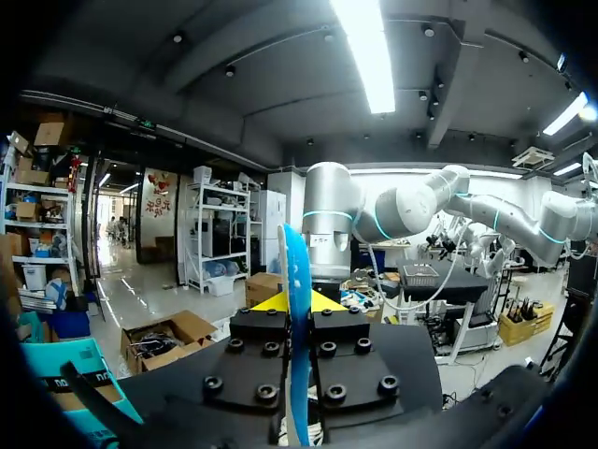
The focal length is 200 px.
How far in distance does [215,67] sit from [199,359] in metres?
3.264

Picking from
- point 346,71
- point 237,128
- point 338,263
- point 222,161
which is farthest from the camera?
point 222,161

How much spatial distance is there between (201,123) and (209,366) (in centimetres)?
348.5

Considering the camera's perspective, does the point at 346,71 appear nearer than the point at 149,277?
Yes

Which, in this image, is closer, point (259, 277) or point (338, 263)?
point (338, 263)

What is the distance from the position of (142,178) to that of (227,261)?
210.0 centimetres

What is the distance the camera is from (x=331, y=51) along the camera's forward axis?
187.3 centimetres

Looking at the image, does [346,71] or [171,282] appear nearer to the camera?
[346,71]

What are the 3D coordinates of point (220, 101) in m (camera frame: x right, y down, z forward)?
(-1.492, -2.195, 2.993)

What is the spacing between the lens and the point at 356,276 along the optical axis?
1654 millimetres

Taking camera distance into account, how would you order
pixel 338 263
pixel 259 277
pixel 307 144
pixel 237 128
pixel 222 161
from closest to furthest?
pixel 338 263, pixel 259 277, pixel 237 128, pixel 222 161, pixel 307 144

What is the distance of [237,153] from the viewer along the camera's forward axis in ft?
13.537

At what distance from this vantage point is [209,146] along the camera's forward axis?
3465 millimetres

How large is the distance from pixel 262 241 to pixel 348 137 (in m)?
3.258

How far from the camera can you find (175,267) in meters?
2.895

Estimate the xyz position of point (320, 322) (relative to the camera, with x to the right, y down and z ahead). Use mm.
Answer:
(9, 48, 83)

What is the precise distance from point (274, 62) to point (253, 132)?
6.852 feet

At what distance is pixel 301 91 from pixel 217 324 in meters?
3.462

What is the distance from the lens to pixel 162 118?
220.5cm

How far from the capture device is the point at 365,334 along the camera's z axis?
0.078m

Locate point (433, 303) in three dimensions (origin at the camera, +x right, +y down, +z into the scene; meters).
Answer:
(1.543, 0.986, 1.776)

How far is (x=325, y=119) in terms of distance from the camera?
147.40 inches

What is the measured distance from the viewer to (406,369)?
0.375 m
